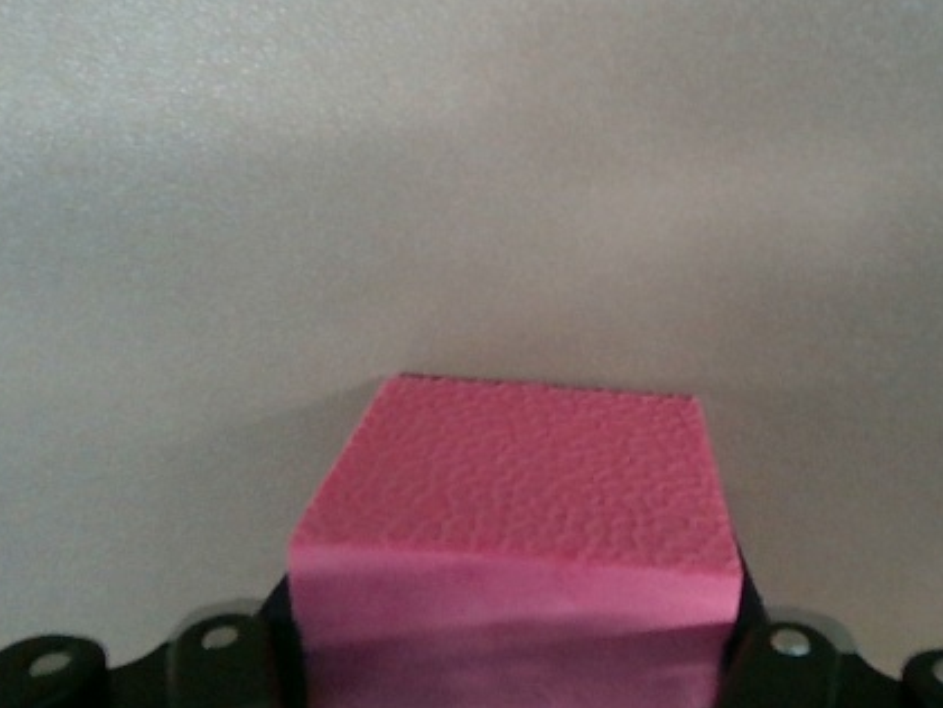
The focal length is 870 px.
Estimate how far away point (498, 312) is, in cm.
16.6
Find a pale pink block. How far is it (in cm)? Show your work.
Position in the image: (514, 565)
Edges: (292, 580), (740, 580)
Size in pixels = 740 − 292 = 448 px
Actual size ≈ 6.1 cm
Depth = focal length × actual size ÷ size in pixels = 870 × 6.1 ÷ 448 = 11.8 cm
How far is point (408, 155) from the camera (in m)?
0.159
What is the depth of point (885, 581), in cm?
17.8
